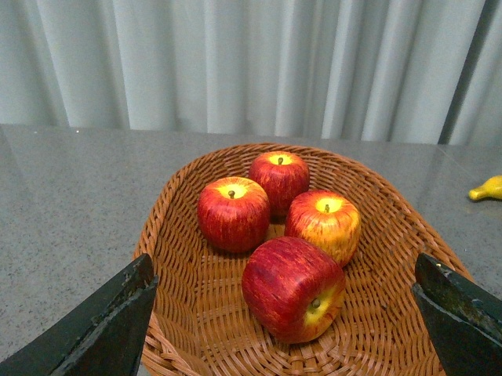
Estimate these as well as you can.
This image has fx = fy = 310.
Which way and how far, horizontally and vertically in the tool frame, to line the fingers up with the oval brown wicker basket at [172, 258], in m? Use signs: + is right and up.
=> [-0.074, -0.108]
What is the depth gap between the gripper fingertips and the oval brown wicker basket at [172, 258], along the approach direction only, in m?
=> 0.120
